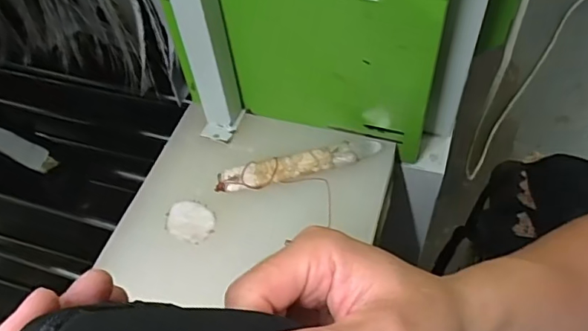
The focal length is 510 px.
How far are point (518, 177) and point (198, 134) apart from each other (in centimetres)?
49.5

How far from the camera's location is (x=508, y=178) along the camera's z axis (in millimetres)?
785

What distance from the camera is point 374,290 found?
0.759ft

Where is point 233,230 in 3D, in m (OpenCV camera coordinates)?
(-0.057, 0.062, 0.485)

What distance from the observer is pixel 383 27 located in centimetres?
42.5

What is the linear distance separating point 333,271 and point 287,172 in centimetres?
27.6

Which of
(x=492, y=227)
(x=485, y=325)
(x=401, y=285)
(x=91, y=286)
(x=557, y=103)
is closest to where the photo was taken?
(x=91, y=286)

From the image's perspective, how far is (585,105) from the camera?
146.1 cm

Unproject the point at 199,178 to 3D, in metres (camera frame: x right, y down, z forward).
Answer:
(-0.097, 0.013, 0.525)

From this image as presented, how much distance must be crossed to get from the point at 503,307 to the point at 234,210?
10.93 inches

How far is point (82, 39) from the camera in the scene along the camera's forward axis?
59.5cm

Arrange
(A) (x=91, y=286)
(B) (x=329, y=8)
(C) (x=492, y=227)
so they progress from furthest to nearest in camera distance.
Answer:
(C) (x=492, y=227) → (B) (x=329, y=8) → (A) (x=91, y=286)

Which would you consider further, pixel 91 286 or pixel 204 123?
pixel 204 123

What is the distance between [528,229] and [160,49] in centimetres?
53.9

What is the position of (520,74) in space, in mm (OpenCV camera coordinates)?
(676, -272, 1522)

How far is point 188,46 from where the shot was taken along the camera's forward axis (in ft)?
1.568

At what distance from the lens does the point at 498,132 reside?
4.739ft

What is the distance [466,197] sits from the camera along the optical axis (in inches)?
51.35

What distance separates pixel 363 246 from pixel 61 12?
1.510 ft

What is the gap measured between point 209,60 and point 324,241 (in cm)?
29.5

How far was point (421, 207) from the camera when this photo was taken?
0.589 meters

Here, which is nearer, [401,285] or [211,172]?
[401,285]

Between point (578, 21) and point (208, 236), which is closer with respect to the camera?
point (208, 236)
